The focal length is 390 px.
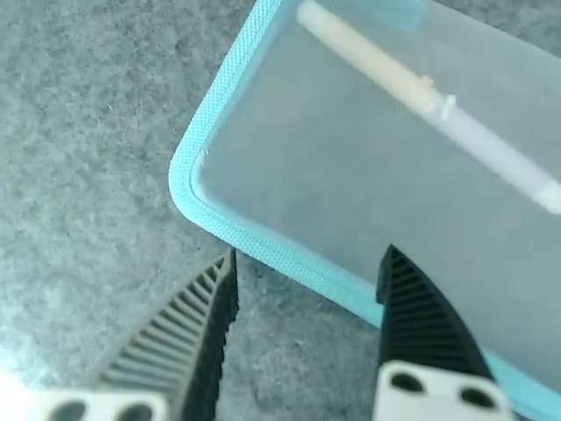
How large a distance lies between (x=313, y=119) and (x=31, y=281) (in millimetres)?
143

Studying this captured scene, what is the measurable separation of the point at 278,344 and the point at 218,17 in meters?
0.15

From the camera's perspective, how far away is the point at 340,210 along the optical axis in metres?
0.17

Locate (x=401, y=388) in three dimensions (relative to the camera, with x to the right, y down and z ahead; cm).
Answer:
(2.3, 3.3, 7.4)

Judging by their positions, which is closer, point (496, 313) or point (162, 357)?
point (162, 357)

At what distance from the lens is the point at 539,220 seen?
167mm

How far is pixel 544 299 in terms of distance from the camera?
0.16 meters

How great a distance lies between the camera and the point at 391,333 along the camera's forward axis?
9.1 centimetres

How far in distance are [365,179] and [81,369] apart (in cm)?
14.6

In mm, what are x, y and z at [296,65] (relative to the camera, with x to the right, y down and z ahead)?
(8, -66, 178)

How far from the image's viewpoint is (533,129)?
171mm

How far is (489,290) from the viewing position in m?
0.17

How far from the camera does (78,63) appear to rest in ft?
0.60

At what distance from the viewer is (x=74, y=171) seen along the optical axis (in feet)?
0.58

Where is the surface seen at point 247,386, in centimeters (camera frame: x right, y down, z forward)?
(-1.3, 7.3, 16.6)

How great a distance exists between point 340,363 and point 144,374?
0.341ft

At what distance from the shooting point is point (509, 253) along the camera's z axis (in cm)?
16.6

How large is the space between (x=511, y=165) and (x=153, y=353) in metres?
0.16

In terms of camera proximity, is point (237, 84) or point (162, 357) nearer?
point (162, 357)

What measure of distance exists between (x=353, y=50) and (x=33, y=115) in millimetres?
148
